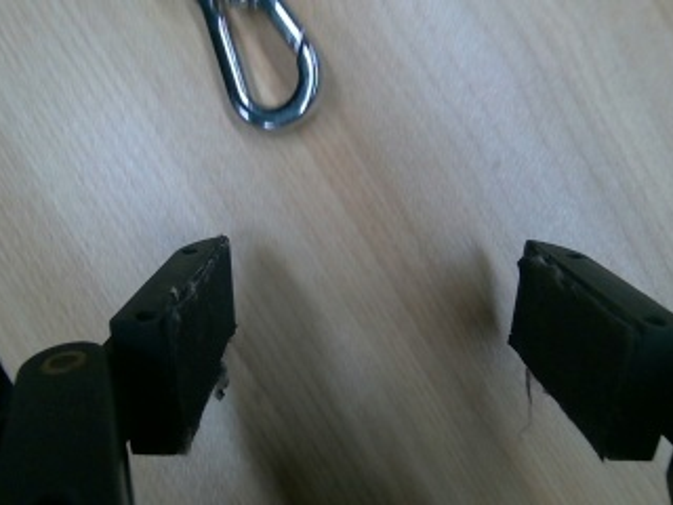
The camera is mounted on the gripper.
How far away does the small metal clip located at x=261, y=64 sit from the point where this was shot?
4.5 in

From where this photo was taken, how far away is the spot at pixel x=577, y=230?
4.5 in

Compute the depth of the spot at pixel x=318, y=97 in camera coordinates.
4.5 in

What's the distance from my viewpoint to the spot at pixel x=665, y=112?
4.5 in

